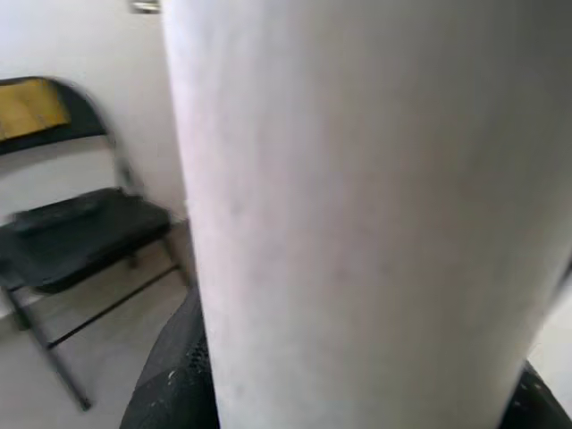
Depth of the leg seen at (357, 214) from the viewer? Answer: Roughly 2.0 inches.
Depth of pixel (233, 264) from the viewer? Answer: Roughly 2.3 inches.
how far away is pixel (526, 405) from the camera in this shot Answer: Roughly 2.4 inches.
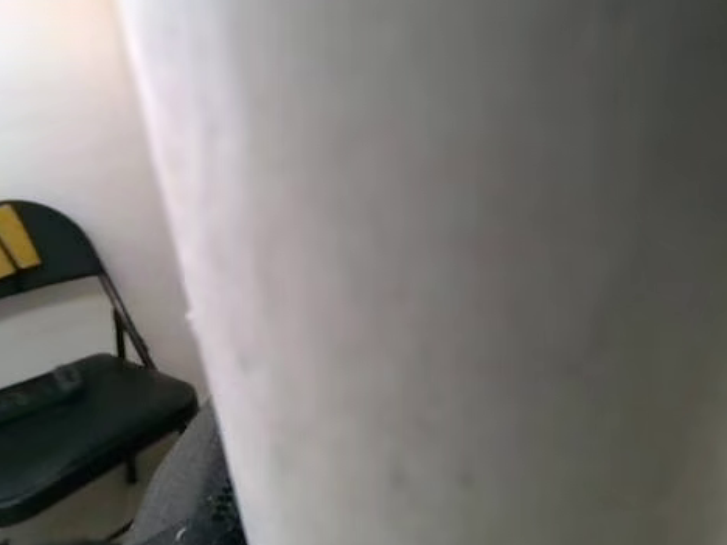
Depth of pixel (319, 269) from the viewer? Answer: Roughly 2.0 inches.
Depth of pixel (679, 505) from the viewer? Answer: Roughly 2.2 inches.
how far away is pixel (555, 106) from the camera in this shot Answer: Roughly 1.8 inches.
